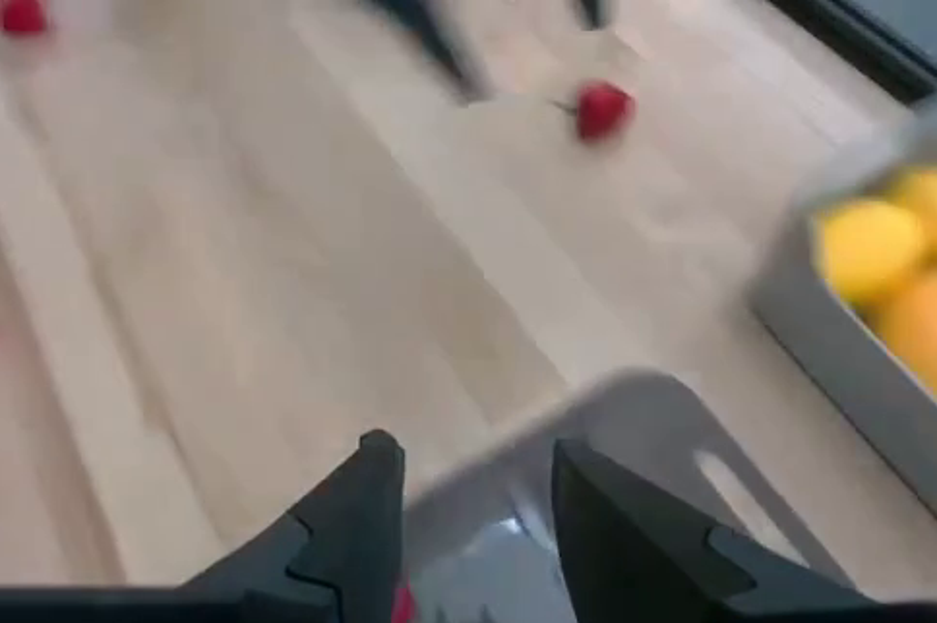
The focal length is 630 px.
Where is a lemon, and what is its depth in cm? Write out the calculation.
Location: (872, 235)
Edges: (842, 205), (897, 287)
Size in the image = sqrt((897 - 842)^2 + (287 - 205)^2) = 99 px
Actual size ≈ 4.7 cm
Distance = focal length * actual size / size in the image = 630 * 4.7 / 99 = 29.9 cm
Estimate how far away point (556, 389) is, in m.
0.325
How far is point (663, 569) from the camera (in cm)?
6.8
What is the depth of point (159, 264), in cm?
37.1
